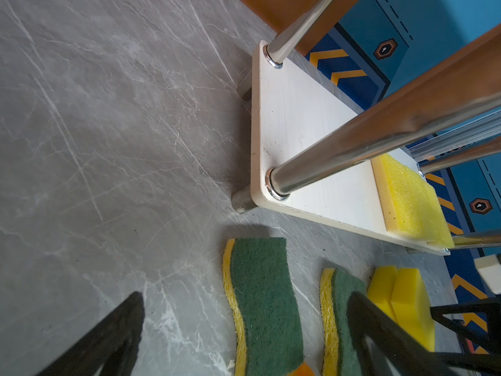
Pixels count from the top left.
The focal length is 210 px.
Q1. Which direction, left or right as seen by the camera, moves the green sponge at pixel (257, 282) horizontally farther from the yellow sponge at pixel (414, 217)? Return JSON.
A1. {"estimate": "left"}

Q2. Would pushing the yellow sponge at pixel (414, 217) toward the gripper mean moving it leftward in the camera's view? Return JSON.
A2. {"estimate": "yes"}

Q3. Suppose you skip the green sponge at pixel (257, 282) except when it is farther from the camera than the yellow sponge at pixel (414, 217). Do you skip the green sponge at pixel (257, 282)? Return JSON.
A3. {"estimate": "yes"}

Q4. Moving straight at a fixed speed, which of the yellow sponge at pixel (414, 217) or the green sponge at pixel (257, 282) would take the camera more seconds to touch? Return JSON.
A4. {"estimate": "the yellow sponge"}

